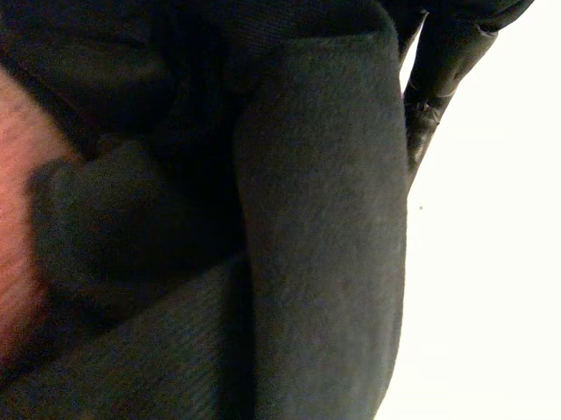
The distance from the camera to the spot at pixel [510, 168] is 49.7 centimetres.
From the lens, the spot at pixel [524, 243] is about 46.8 centimetres away.
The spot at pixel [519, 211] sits 47.9 centimetres from the camera.
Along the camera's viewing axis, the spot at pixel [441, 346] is 43.6 centimetres out.
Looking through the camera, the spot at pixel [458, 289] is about 45.3 centimetres away.
